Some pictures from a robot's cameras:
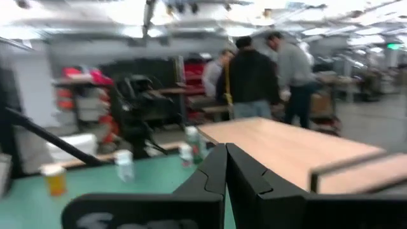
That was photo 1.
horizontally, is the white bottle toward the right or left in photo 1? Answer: left
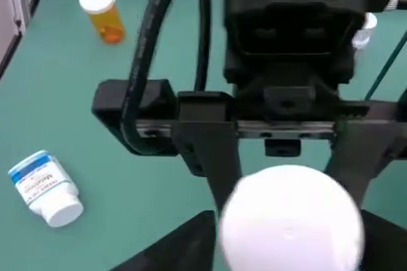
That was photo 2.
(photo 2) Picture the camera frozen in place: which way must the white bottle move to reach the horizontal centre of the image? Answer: right
